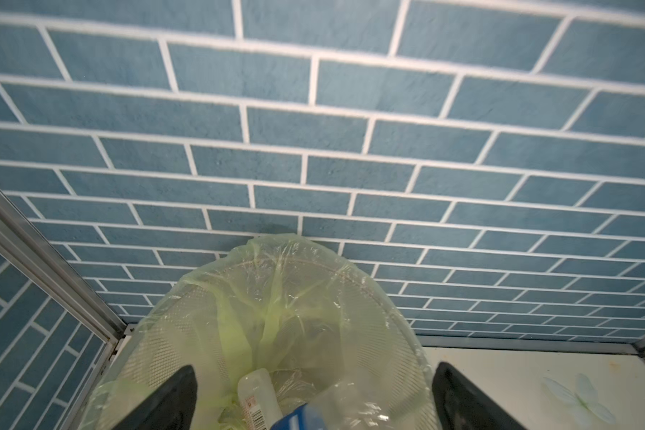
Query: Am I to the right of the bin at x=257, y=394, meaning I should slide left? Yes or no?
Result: Yes.
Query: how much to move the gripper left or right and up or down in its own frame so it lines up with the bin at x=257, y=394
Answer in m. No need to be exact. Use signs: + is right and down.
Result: [-0.08, 0.26]
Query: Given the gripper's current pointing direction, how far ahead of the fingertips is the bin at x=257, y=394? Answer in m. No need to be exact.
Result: 0.16
